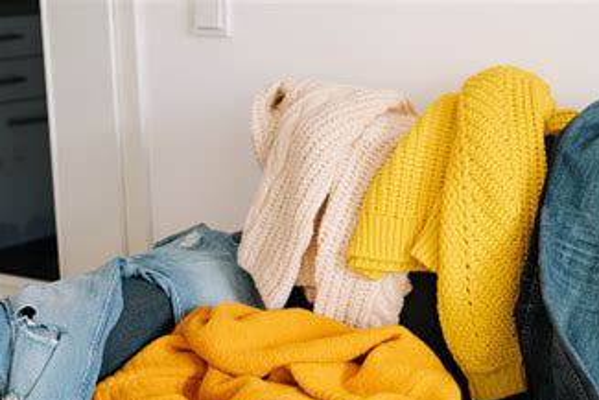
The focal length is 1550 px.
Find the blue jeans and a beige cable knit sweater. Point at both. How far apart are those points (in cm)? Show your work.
Blue jeans: at (592, 290), depth: about 216.5 cm
Beige cable knit sweater: at (321, 196), depth: about 228.7 cm
Difference in the image plane: about 41.1 cm
Depth difference = 228.7 - 216.5 = 12.2 cm
Distance = sqrt(difference in the image plane^2 + depth difference^2) = sqrt(41.1^2 + 12.2^2) = 42.9 cm
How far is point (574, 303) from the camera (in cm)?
216.3
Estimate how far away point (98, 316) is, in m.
2.113
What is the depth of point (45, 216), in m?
3.068
